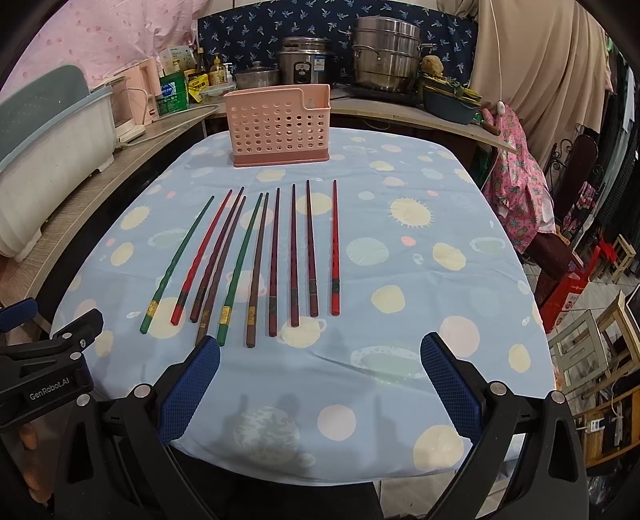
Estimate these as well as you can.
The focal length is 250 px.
Compute the depth of the spot at x=514, y=236 in camera coordinates. I need it in cm.
=> 81.8
Compute the norm of the vector from the spot at x=259, y=435 to the spot at x=145, y=147. I need it in cm.
=> 59.2
The spot at x=145, y=147 or the spot at x=463, y=456: which one is farther away from the camera?
=> spot at x=145, y=147
Could you estimate how far the spot at x=401, y=103 is from the camera? I need it in cm.
=> 77.0
